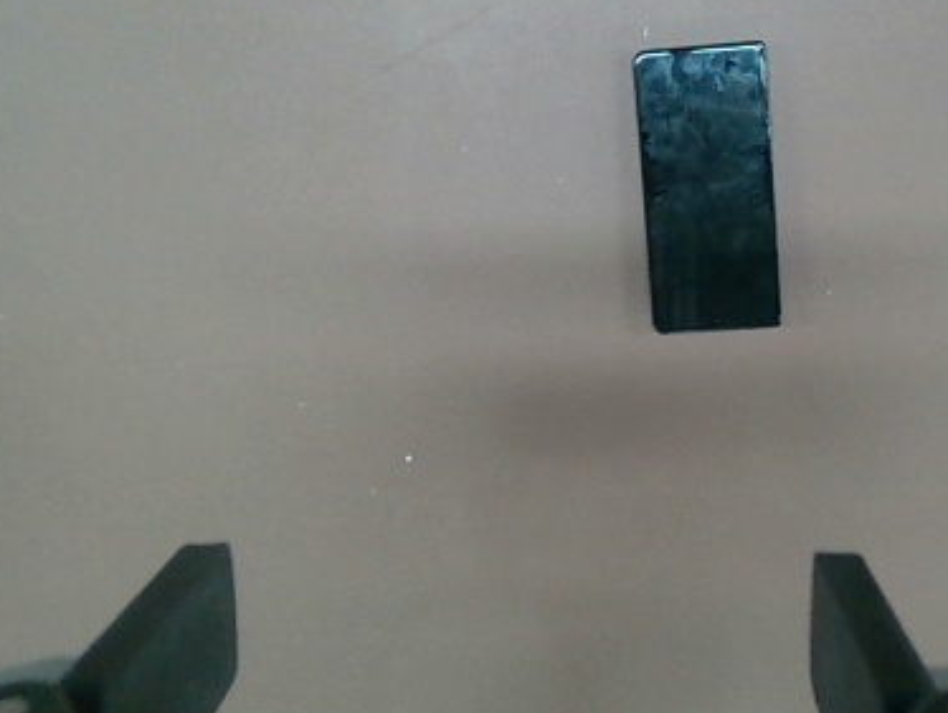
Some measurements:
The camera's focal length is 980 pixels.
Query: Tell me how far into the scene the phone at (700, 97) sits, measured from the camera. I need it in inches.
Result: Somewhere near 20.9 in.
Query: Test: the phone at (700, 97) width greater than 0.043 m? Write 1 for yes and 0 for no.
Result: 1
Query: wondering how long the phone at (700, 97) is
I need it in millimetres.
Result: Somewhere around 156 mm.
